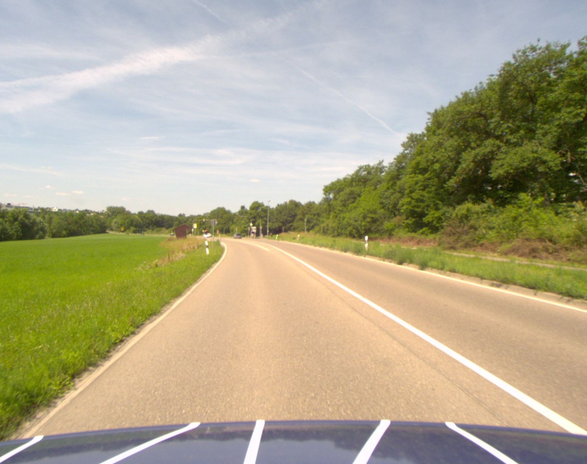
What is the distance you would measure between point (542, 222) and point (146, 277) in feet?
58.4

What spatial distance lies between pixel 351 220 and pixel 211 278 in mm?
36656

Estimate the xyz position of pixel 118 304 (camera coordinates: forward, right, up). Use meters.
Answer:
(8.23, -4.11, -1.68)

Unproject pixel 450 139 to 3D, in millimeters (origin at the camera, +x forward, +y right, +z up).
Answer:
(24177, 9609, 5754)

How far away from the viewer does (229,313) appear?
302 inches

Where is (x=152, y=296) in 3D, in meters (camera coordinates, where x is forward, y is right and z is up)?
(9.38, -3.74, -1.69)

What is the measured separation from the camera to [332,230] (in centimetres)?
6282

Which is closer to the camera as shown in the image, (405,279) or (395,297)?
(395,297)

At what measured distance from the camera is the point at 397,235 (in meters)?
37.0

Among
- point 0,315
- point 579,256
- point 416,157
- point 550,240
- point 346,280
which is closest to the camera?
point 0,315

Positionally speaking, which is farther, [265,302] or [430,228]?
[430,228]

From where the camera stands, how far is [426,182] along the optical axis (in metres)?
30.9

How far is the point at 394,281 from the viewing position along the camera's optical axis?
40.0 feet

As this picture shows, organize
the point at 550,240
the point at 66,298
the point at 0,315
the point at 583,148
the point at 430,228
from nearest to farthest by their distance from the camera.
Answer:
the point at 0,315 → the point at 66,298 → the point at 550,240 → the point at 583,148 → the point at 430,228

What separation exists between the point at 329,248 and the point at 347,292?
2223 cm

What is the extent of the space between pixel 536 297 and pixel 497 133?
18591mm

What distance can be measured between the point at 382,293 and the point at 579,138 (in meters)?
18.8

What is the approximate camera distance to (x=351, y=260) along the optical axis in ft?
68.2

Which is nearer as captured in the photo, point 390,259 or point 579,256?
point 579,256

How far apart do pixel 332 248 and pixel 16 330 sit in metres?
26.7

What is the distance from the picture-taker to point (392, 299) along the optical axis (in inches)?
356

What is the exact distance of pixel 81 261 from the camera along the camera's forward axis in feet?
83.8

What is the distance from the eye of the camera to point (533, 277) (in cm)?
1039
